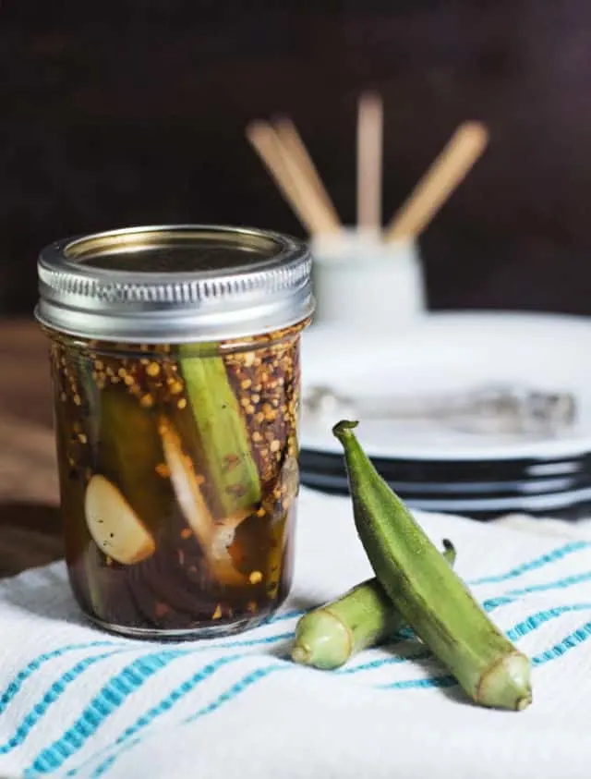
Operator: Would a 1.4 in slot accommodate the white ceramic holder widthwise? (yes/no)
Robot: no
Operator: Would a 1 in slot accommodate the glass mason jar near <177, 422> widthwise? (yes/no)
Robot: no
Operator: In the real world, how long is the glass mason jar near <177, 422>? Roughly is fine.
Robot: 4 in
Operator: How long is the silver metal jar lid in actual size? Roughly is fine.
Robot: 3 in
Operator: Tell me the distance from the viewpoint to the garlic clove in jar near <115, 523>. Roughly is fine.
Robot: 21 in
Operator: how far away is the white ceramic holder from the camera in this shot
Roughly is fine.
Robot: 35 in
